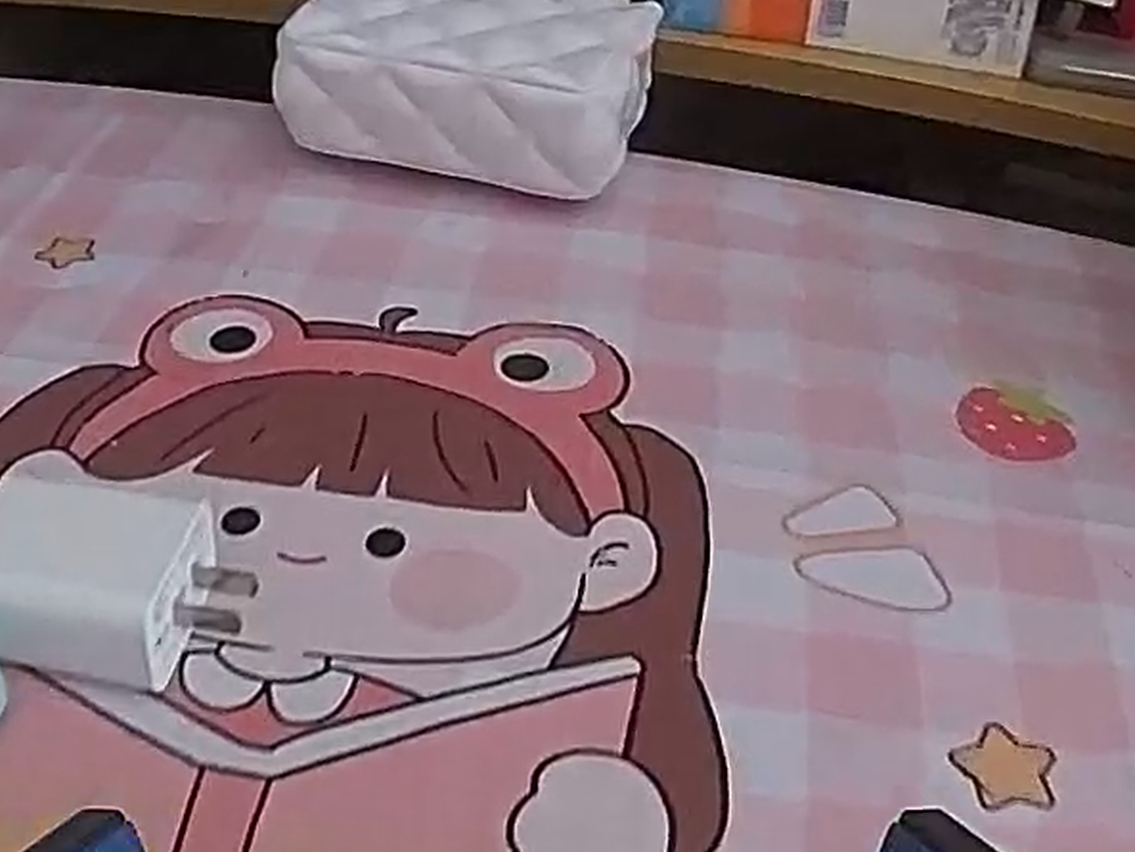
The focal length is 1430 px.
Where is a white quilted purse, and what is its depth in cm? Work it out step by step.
Position in the image: (400, 64)
Edges: (278, 48), (641, 106)
Apparent size = √((641 − 278)² + (106 − 48)²) = 368 px
True size ≈ 12.4 cm
Depth = focal length × true size / apparent size = 1430 × 12.4 / 368 = 48.2 cm
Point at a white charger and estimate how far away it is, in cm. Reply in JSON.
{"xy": [71, 573], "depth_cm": 29.5}
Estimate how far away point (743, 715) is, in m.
0.308
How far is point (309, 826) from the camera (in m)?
0.278
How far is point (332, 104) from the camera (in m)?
0.473
